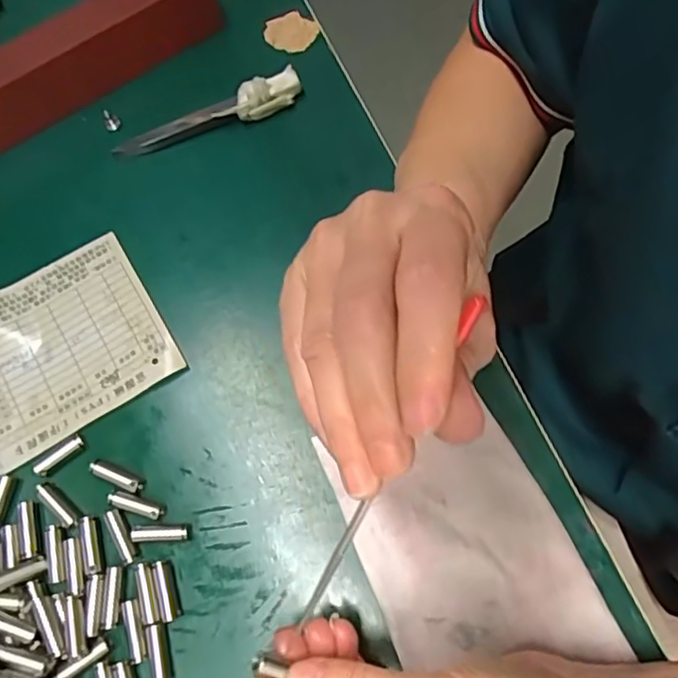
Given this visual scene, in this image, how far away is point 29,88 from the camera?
322 mm

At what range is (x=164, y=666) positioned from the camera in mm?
250

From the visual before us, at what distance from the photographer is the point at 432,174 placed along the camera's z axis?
28.4 centimetres

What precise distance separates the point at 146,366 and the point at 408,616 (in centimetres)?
16.5

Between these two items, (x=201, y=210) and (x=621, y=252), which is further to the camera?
(x=201, y=210)

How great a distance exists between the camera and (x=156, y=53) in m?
0.349

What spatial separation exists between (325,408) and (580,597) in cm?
15.4

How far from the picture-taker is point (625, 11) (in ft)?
0.641

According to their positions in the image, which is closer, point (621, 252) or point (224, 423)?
point (621, 252)

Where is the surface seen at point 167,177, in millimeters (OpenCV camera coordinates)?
(-94, -89, 333)

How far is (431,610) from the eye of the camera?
0.831ft

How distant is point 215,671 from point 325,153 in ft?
0.856

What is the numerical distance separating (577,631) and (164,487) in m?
0.187

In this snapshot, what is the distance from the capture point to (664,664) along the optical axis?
22.8cm

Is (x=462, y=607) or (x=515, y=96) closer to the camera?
(x=462, y=607)

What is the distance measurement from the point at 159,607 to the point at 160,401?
92 millimetres

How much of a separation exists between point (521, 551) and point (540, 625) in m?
0.029

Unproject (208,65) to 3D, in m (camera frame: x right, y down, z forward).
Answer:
(-0.079, -0.164, 0.365)

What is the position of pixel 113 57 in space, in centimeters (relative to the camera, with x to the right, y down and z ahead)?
(-12.5, -15.6, 33.6)

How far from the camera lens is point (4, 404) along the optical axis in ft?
0.963

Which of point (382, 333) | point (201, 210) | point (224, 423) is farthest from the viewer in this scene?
point (201, 210)

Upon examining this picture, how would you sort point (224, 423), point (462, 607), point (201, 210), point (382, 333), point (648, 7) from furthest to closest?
1. point (201, 210)
2. point (224, 423)
3. point (462, 607)
4. point (648, 7)
5. point (382, 333)

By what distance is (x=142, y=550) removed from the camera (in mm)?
265
